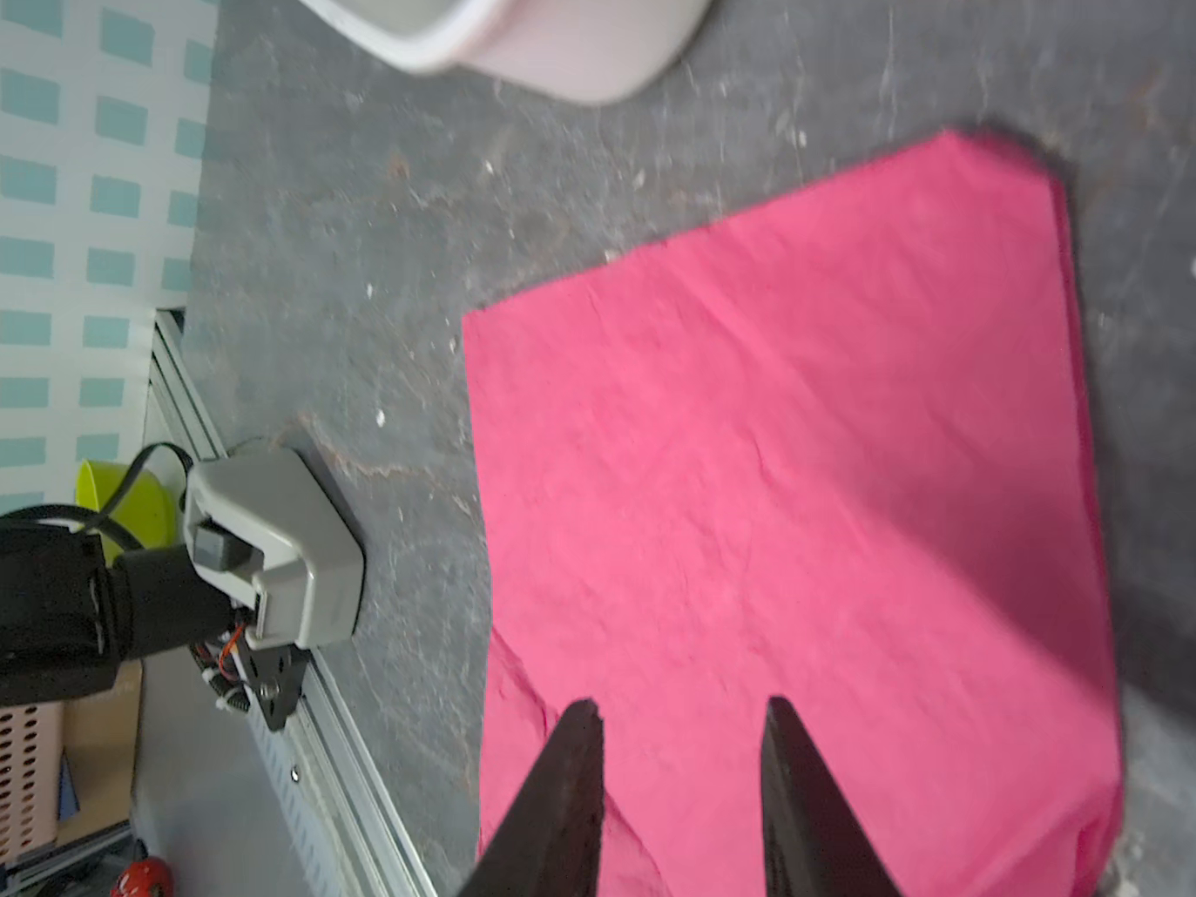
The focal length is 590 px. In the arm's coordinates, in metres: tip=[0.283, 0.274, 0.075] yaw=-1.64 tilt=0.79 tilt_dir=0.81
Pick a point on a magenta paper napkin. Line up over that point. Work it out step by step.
Magenta paper napkin: at (783, 468)
Spot straight below the gripper: (827, 629)
Offset right in the picture ≈ -0.011 m
Offset up in the picture ≈ 0.037 m
Picture right, in the arm's axes = (cos(yaw), sin(yaw)) = (cos(-1.64), sin(-1.64)) = (-0.069, -0.998)
Picture up, in the arm's axes = (-sin(yaw), cos(yaw)) = (0.998, -0.069)
Move = offset right × picture right + offset up × picture up = -0.011 × (-0.069, -0.998) + 0.037 × (0.998, -0.069) = (0.038, 0.008) m
Goal = tip + move = (0.283, 0.274) + (0.038, 0.008) = (0.321, 0.282) m
Distance to move = √(0.038² + 0.008²) = 0.039 m
Already lined up (within 0.02 m)? 0.039 ≥ 0.02, so no
